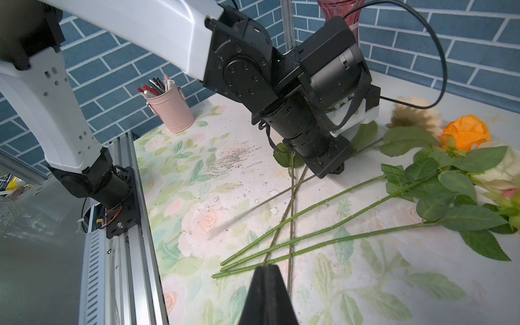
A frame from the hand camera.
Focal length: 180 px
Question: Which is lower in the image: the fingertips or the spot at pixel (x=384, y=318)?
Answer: the spot at pixel (x=384, y=318)

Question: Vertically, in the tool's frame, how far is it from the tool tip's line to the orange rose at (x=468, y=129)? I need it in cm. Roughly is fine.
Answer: 1 centimeter up

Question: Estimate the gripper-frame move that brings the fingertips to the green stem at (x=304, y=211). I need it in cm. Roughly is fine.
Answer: 7 centimeters to the right, 12 centimeters down and 19 centimeters forward

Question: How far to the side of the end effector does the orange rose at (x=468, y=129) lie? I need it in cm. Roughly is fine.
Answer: 33 centimeters to the right

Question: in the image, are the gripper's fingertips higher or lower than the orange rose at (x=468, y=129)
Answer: lower

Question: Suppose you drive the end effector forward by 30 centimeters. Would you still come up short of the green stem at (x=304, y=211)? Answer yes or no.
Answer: no

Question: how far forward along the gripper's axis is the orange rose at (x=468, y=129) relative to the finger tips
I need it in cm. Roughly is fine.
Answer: 23 centimeters

